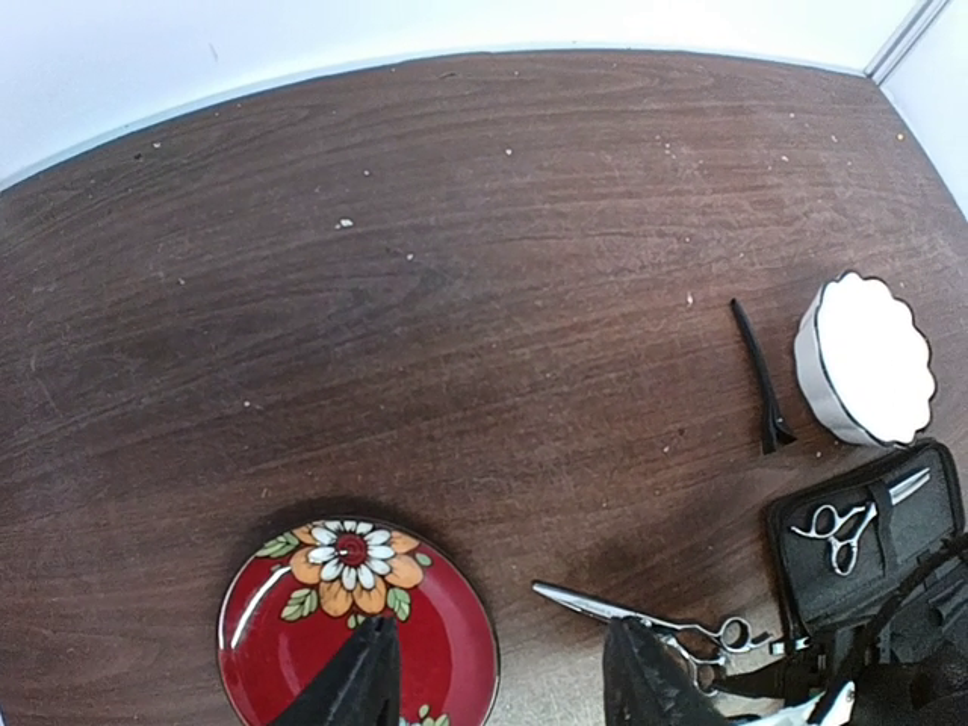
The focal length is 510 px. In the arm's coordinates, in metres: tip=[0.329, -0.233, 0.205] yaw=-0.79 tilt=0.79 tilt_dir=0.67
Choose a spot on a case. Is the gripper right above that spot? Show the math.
Case: at (894, 572)
Spot straight below the gripper: (465, 590)
Offset right in the picture ≈ 0.327 m
Offset up in the picture ≈ -0.020 m (measured parallel to the ground, though from here the point appears above the landing spot)
Picture right, in the arm's axes = (cos(yaw), sin(yaw)) = (cos(-0.79), sin(-0.79)) = (0.704, -0.710)
Picture up, in the arm's axes = (-sin(yaw), cos(yaw)) = (0.710, 0.704)
Move = offset right * picture right + offset up * picture up = 0.327 * (0.704, -0.710) + (-0.020) * (0.710, 0.704) = (0.216, -0.246) m
New position = tip + move = (0.329, -0.233) + (0.216, -0.246) = (0.545, -0.479) m
Distance to move = sqrt(0.216^2 + (-0.246)^2) = 0.327 m
Lined up (within 0.02 m)? 0.327 >= 0.02, so no
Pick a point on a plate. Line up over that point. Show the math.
Plate: at (256, 658)
Spot straight below the gripper: (465, 590)
Offset right in the picture ≈ -0.120 m
Offset up in the picture ≈ -0.051 m
Picture right, in the arm's axes = (cos(yaw), sin(yaw)) = (cos(-0.79), sin(-0.79)) = (0.704, -0.710)
Picture up, in the arm's axes = (-sin(yaw), cos(yaw)) = (0.710, 0.704)
Move = offset right * picture right + offset up * picture up = -0.120 * (0.704, -0.710) + (-0.051) * (0.710, 0.704) = (-0.121, 0.049) m
New position = tip + move = (0.329, -0.233) + (-0.121, 0.049) = (0.208, -0.184) m
Distance to move = sqrt((-0.121)^2 + 0.049^2) = 0.131 m
Lined up already (within 0.02 m)? 0.131 >= 0.02, so no
